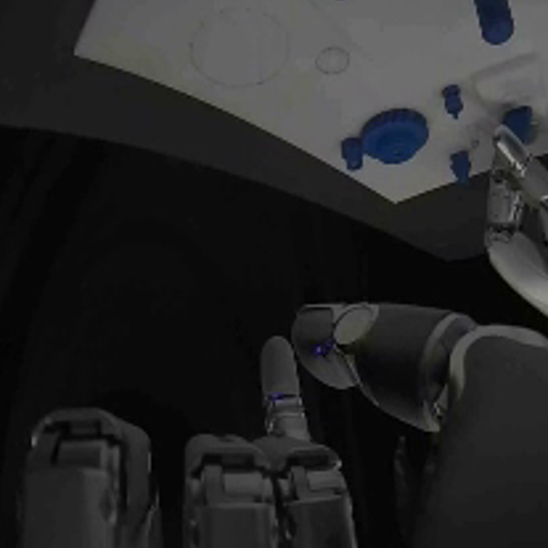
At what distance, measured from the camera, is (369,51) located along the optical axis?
0.710 ft

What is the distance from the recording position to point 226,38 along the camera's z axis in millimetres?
217

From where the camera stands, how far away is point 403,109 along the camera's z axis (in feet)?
0.943

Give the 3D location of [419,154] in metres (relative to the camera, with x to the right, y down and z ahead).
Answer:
(0.146, -0.107, 0.354)

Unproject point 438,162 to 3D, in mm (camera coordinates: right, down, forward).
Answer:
(174, -107, 369)

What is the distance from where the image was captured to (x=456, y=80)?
24.7cm

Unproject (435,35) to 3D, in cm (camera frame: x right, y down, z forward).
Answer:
(9.2, -12.8, 20.0)

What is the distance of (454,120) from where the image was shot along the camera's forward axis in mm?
296

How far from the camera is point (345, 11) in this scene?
0.185m

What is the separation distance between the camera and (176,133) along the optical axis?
0.992 feet

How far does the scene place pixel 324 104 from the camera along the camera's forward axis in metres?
0.284

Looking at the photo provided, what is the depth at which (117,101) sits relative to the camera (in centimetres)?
25.7
